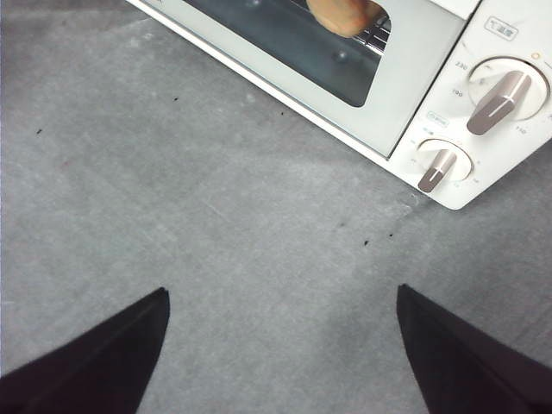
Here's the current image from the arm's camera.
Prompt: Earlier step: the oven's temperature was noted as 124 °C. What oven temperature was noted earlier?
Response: The oven temperature noted earlier was 124 °C.

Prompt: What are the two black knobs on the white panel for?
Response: The knobs aren't black; they're white with grey-brown grips.

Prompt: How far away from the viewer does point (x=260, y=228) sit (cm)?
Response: 32.0

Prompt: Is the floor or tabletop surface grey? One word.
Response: Yes

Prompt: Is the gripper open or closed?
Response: The gripper is open, with its two fingers apart.

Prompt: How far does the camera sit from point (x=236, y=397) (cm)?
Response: 27.7

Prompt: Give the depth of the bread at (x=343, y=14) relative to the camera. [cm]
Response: 25.4

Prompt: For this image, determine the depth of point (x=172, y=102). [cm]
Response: 36.1

